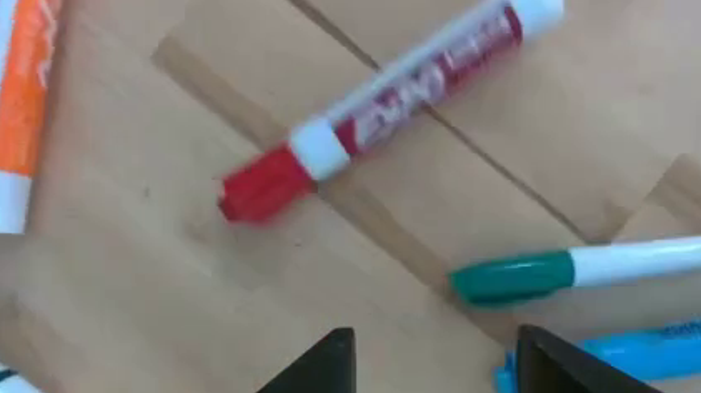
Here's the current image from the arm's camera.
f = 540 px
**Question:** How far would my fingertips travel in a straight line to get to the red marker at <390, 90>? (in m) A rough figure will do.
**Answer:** About 0.09 metres straight-line.

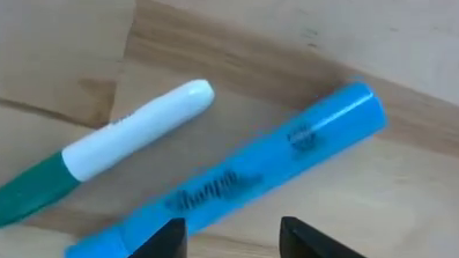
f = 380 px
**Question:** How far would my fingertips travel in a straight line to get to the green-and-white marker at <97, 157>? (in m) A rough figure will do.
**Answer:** About 0.05 metres straight-line.

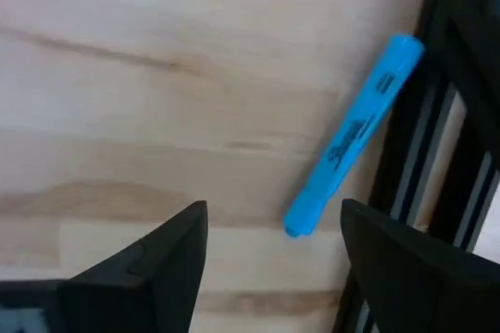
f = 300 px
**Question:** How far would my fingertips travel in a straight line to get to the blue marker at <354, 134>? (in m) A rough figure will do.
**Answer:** About 0.07 metres straight-line.

